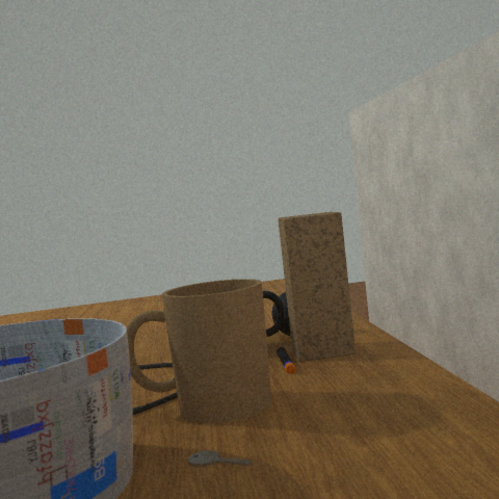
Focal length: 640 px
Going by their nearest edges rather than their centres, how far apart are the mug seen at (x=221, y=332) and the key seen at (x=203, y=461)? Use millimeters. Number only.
68
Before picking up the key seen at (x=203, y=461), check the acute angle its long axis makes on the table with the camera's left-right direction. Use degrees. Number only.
38
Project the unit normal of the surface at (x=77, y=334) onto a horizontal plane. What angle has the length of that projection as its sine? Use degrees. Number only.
88
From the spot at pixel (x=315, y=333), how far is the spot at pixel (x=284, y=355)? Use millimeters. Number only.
43
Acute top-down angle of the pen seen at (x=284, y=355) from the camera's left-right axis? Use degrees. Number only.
86
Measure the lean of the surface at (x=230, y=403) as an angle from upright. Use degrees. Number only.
2
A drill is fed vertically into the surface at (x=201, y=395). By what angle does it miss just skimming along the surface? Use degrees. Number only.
2
